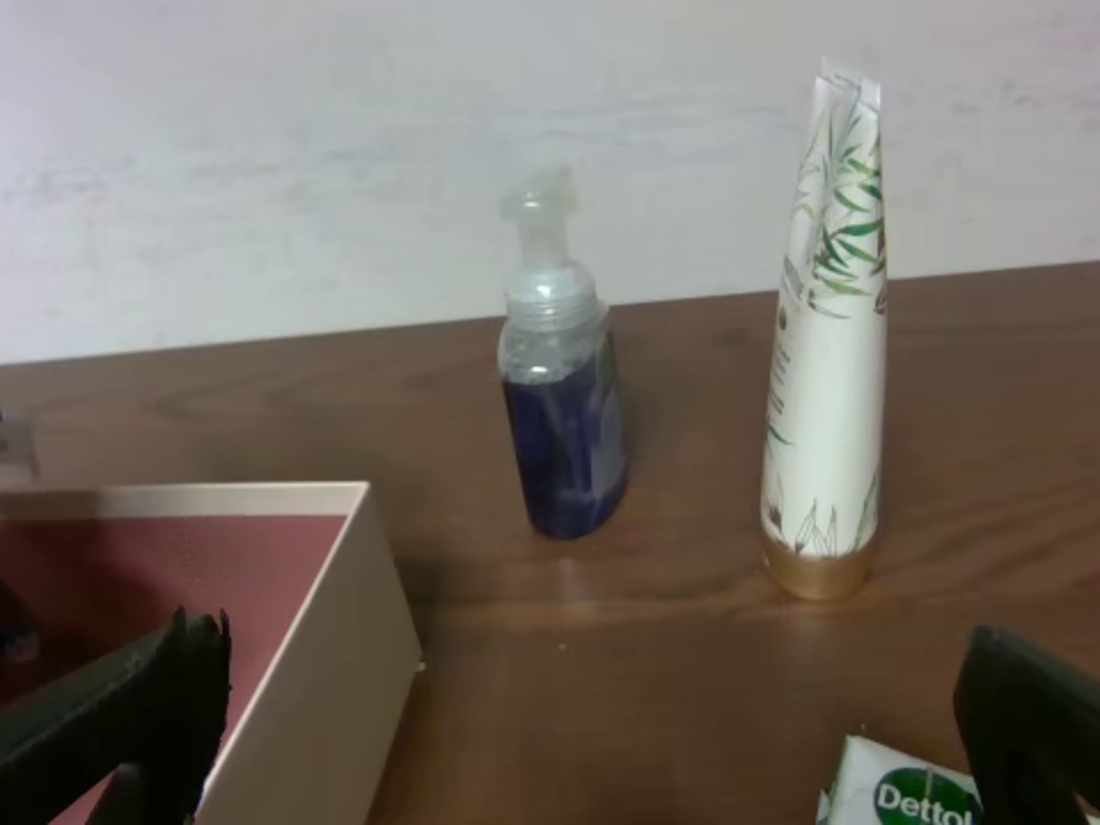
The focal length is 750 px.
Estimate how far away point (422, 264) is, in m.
0.578
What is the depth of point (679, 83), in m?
0.510
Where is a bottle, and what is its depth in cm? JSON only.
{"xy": [558, 358], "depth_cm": 32.6}
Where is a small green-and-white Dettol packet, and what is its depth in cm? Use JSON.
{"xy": [894, 789], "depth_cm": 21.6}
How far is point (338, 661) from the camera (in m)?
0.243
